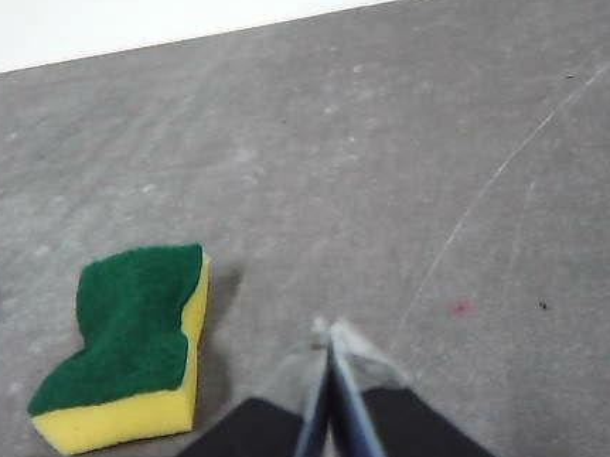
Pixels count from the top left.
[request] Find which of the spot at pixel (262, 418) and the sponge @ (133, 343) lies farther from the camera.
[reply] the sponge @ (133, 343)
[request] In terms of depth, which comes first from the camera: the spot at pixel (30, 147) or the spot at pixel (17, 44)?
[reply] the spot at pixel (30, 147)
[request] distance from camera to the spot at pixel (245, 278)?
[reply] 14.2 inches
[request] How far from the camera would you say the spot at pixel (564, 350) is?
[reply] 10.5 inches
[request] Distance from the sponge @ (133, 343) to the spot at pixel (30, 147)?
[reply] 15.3 inches
